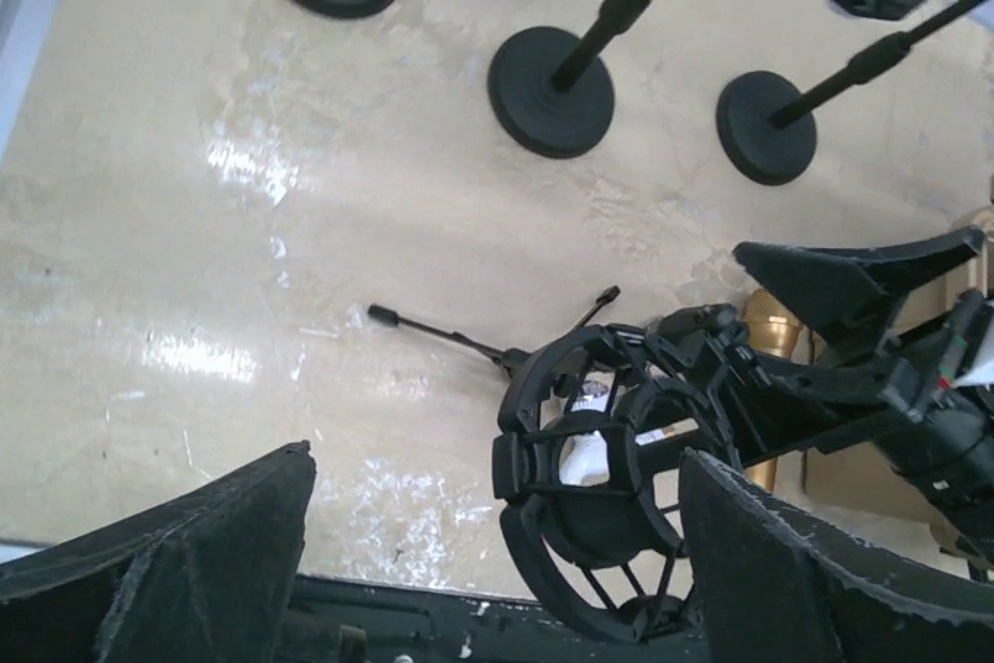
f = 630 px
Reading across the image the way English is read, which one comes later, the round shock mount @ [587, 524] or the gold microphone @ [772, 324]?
The gold microphone
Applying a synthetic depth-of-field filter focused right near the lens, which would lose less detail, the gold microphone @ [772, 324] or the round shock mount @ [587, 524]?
The round shock mount
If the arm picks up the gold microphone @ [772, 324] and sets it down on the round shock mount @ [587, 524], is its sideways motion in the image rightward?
No
